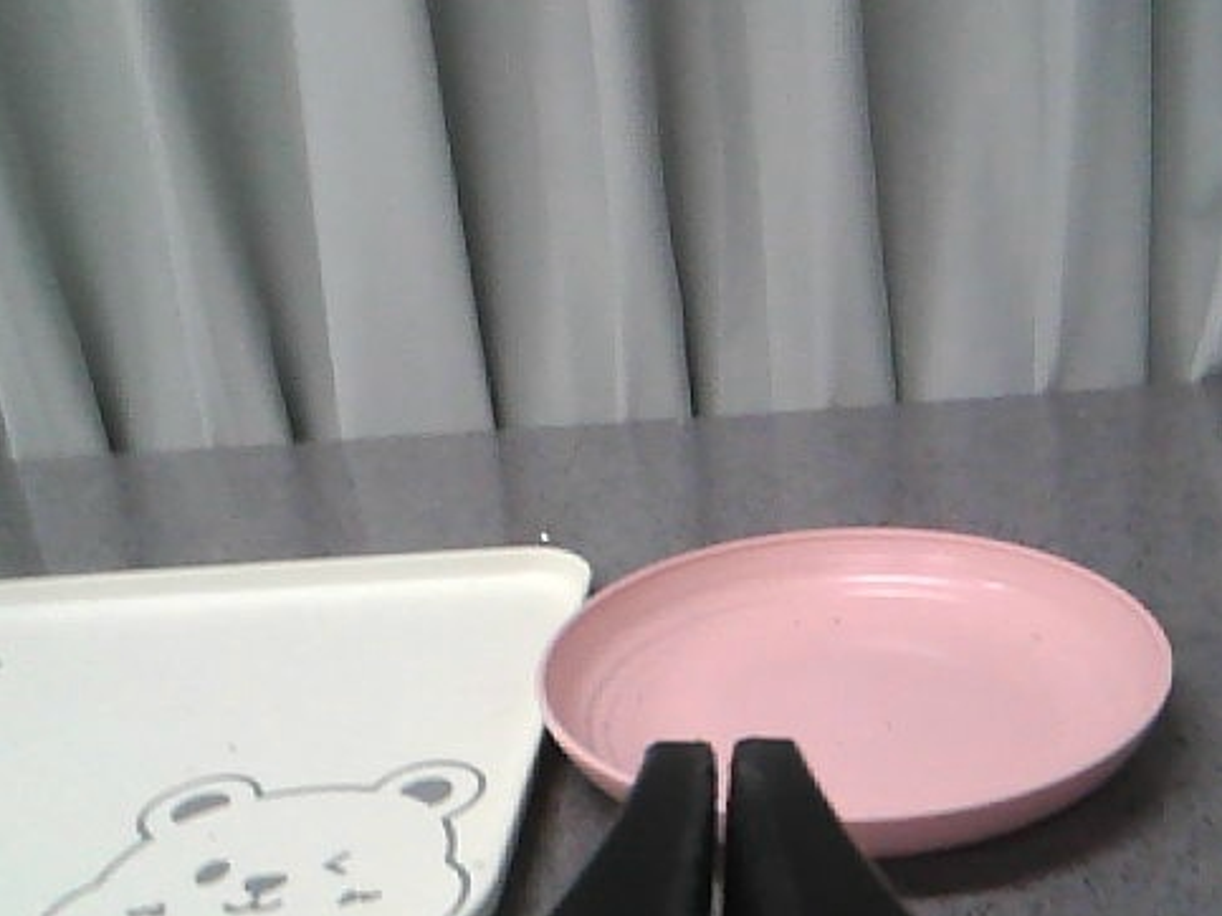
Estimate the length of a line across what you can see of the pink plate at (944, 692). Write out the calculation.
True size ≈ 18.5 cm
Edges: (542, 692), (1167, 692)
Size in pixels = 1167 - 542 = 625 px
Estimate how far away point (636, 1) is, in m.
0.708
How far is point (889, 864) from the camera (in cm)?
33.5
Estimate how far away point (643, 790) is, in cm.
10.4
